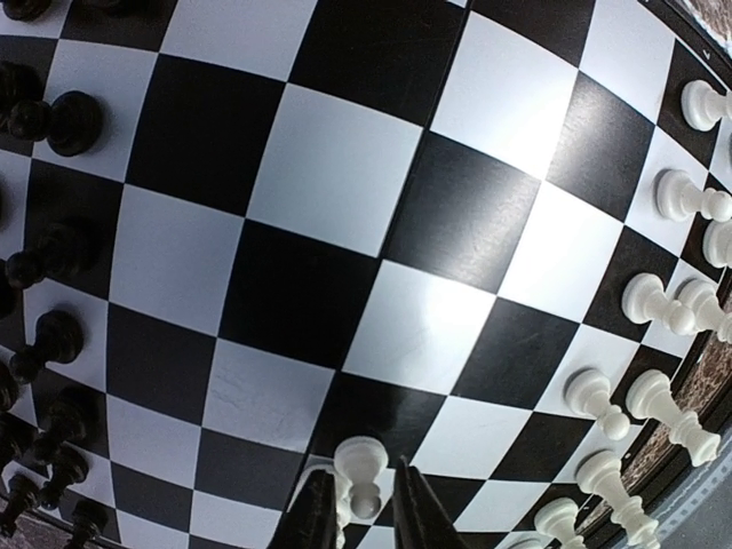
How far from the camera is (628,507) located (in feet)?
0.32

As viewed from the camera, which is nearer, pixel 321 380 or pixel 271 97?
pixel 271 97

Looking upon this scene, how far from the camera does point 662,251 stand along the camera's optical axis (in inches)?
3.82

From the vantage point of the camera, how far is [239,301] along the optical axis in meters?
0.09

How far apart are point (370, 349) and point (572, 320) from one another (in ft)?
0.19

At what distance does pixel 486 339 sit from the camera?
0.10 m

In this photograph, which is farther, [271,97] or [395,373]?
[395,373]

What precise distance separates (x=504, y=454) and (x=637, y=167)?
99mm

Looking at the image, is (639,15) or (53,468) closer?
(639,15)

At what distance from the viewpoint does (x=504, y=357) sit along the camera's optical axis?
103 millimetres

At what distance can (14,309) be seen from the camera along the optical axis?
0.288ft

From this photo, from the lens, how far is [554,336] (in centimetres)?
10.2

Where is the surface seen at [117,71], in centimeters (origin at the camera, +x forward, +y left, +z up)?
(7.2, 5.6, 4.8)

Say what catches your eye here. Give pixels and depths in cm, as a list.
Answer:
- white pawn (363, 461): 9.5 cm
- board (333, 184): 8.5 cm

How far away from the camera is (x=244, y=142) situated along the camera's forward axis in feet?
0.26

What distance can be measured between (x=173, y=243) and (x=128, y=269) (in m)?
0.01

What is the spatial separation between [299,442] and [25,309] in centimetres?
9.2

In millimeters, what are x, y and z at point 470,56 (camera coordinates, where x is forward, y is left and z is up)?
(77, -26, 50)
